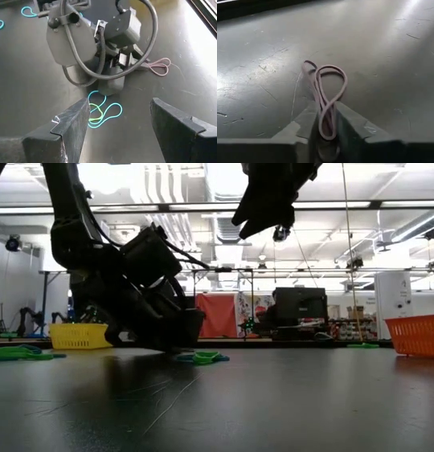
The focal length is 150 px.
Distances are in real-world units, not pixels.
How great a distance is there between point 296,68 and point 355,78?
0.042 meters

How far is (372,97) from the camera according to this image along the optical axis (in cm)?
9.3

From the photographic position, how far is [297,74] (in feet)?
0.339

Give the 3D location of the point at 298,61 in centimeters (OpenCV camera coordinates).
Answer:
(-2.1, -1.6, 11.3)

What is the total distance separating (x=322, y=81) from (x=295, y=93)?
0.022 meters

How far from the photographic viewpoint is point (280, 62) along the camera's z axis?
4.38 inches

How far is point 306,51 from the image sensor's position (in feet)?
0.398

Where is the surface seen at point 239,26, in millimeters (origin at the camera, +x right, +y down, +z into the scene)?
(-94, -60, 151)

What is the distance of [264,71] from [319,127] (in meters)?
0.058

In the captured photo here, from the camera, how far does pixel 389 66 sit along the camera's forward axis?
111 mm

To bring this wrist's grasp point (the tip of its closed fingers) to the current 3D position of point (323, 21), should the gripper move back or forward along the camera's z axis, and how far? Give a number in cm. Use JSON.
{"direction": "forward", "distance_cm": 4.7}

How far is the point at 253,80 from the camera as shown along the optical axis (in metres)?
0.101

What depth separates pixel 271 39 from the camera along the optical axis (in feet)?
0.448

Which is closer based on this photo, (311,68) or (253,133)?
(253,133)

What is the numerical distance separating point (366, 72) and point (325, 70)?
0.029 meters

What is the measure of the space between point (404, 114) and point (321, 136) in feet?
0.160

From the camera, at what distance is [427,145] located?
37mm

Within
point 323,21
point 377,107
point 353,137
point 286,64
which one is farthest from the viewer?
point 323,21

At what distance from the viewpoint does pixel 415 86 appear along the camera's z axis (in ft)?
0.329

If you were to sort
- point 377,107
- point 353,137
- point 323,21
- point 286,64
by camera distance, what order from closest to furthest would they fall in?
point 353,137, point 377,107, point 286,64, point 323,21

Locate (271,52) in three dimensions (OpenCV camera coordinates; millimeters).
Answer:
(-46, -24, 119)

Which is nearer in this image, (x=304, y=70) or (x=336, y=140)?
(x=336, y=140)

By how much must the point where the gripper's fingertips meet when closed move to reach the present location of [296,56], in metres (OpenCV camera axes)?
(-0.024, -0.040, 0.006)

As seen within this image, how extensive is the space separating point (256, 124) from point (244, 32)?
10.8cm

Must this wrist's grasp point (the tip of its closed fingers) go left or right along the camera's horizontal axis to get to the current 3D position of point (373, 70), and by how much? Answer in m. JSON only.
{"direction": "right", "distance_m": 0.033}

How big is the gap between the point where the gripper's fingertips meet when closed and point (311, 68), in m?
0.032

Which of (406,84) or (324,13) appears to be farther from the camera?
(324,13)
